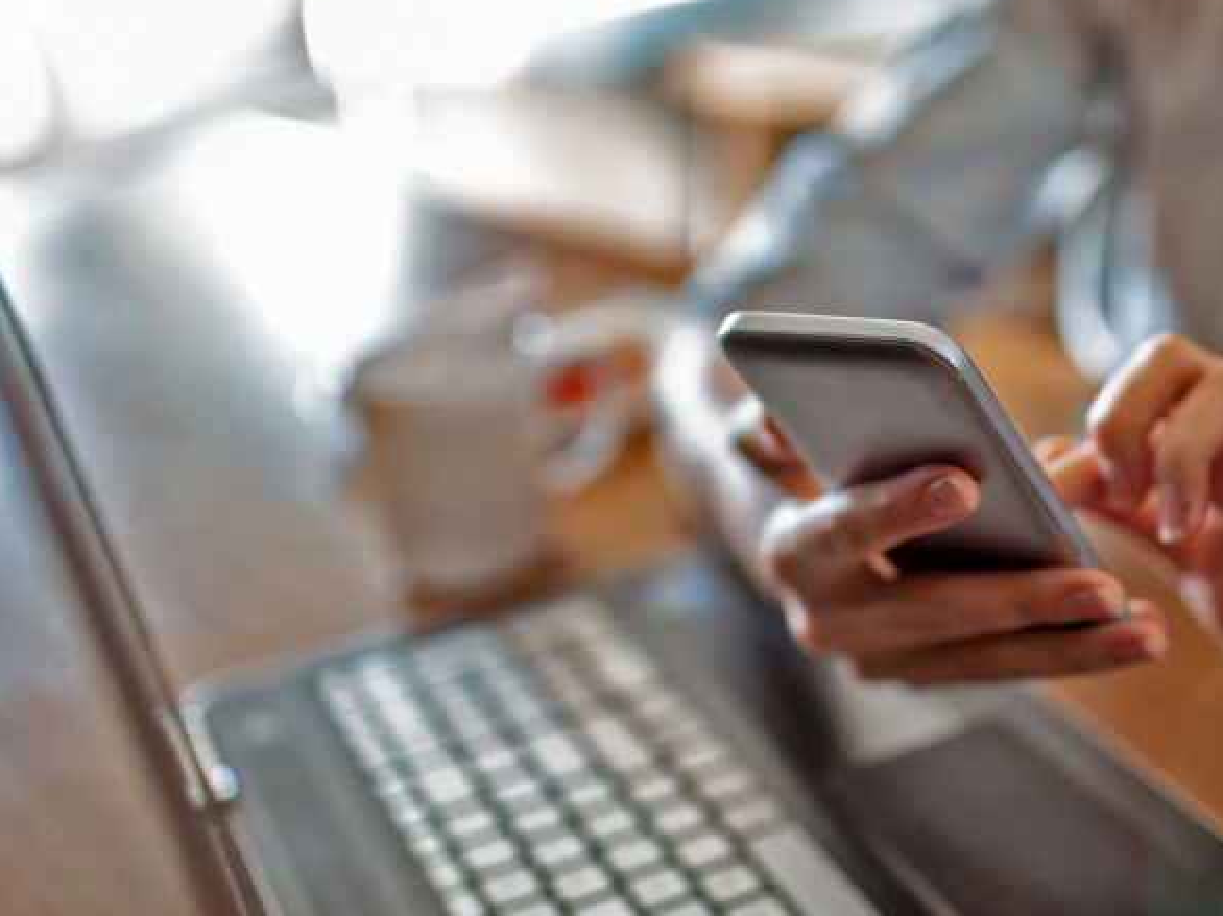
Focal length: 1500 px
How far is the white mug @ (483, 445) from where the picture was taken? Roughly 60.4 cm
How far is the smartphone @ (904, 426) from where the picture was taken? Roughly 36.0 cm
How far apart are the white mug @ (483, 445) and the smartphone @ (904, 426) in real space, point to point? Roughly 28.8 cm
